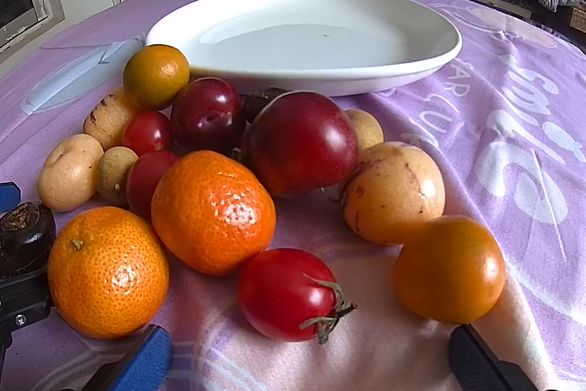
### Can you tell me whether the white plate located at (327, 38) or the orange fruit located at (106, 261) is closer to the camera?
That's the orange fruit.

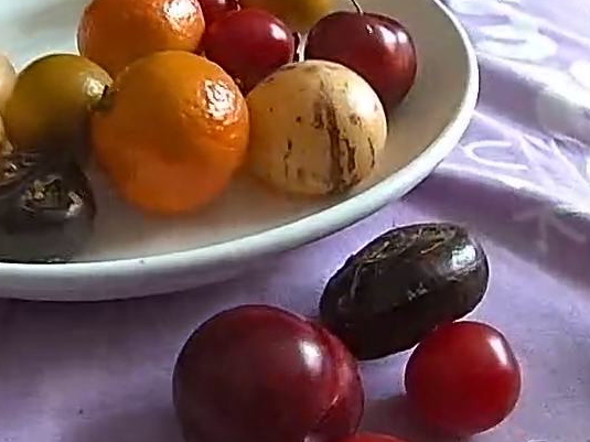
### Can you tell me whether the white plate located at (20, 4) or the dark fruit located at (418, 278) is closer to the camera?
That's the dark fruit.

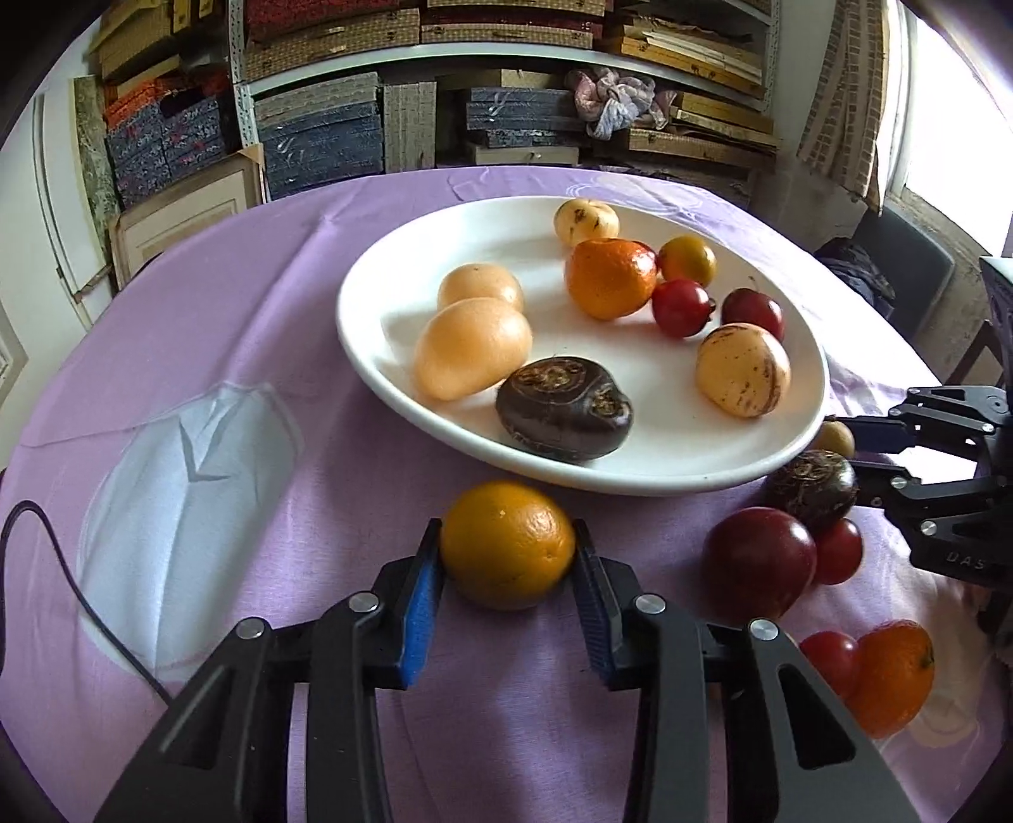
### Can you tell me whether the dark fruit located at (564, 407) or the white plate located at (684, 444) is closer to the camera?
That's the dark fruit.

